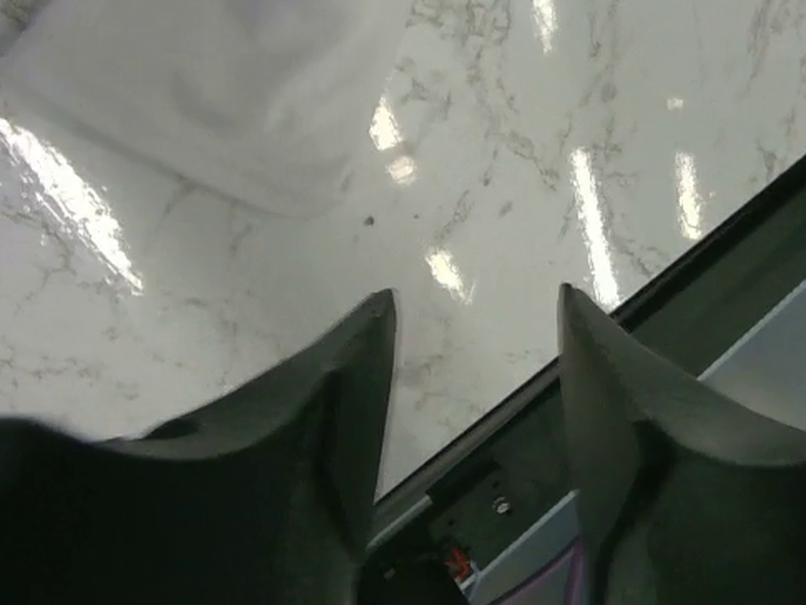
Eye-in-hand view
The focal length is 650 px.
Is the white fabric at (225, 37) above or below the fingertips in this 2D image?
above

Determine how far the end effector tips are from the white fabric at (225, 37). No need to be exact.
approx. 17 centimeters

